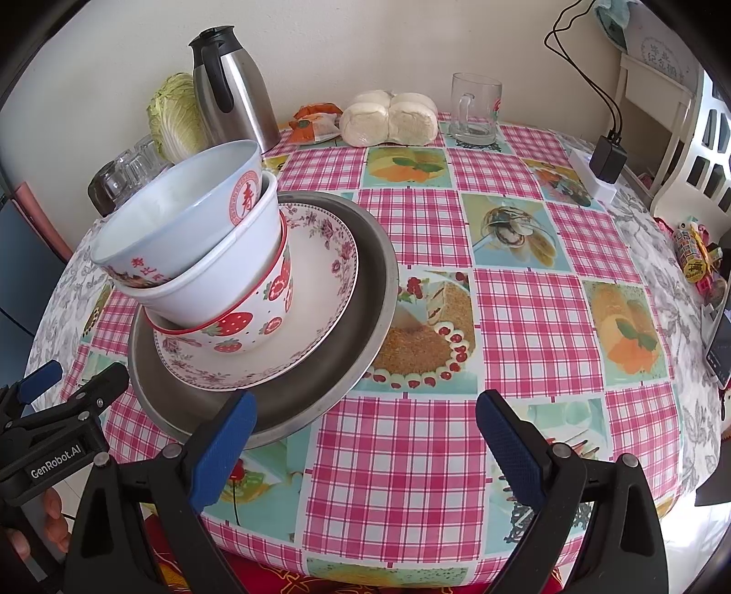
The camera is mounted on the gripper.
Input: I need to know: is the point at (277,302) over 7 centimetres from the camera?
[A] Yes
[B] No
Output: A
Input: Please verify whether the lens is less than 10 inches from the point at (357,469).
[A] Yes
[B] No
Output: A
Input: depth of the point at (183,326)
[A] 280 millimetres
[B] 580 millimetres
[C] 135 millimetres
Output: C
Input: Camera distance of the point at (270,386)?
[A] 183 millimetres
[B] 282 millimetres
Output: A
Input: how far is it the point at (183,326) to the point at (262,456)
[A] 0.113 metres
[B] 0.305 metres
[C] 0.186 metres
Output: A
